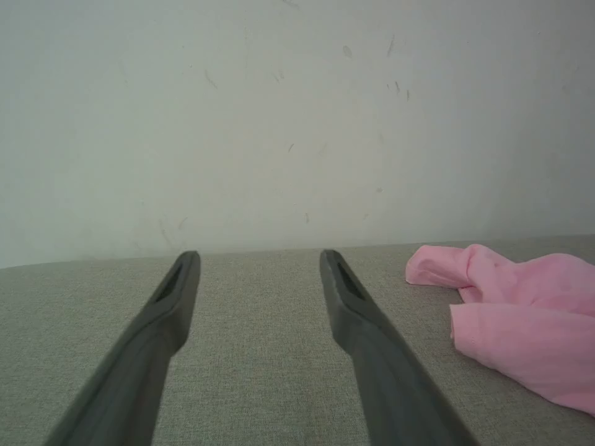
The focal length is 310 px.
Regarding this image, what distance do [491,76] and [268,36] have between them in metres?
0.342

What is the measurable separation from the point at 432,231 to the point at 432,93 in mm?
251

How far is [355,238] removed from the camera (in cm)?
58.8

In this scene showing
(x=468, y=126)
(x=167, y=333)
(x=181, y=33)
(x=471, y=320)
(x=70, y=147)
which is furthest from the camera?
(x=468, y=126)

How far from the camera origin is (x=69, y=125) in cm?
43.8

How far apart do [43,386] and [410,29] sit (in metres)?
0.581

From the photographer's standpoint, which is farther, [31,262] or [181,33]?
[31,262]

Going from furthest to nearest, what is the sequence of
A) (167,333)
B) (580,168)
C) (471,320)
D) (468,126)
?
(580,168)
(468,126)
(471,320)
(167,333)

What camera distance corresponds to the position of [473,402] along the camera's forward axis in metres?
0.216

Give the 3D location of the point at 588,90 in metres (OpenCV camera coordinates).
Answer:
(0.469, -0.214, 0.500)

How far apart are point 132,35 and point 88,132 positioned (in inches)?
6.43

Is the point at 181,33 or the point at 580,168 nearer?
the point at 181,33

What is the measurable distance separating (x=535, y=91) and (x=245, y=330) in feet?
1.853

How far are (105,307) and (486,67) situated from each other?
60.7 centimetres

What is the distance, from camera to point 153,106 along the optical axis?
0.442 metres

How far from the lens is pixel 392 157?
0.521m

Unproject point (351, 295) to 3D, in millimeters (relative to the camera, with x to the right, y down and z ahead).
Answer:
(14, 19, 83)

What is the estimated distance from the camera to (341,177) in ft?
1.736

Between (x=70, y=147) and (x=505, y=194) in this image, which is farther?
(x=505, y=194)

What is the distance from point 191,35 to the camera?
407mm

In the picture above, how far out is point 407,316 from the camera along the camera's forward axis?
0.295 metres

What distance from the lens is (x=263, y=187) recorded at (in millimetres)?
521

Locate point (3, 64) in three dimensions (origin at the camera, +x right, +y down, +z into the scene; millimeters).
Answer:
(-427, -231, 388)
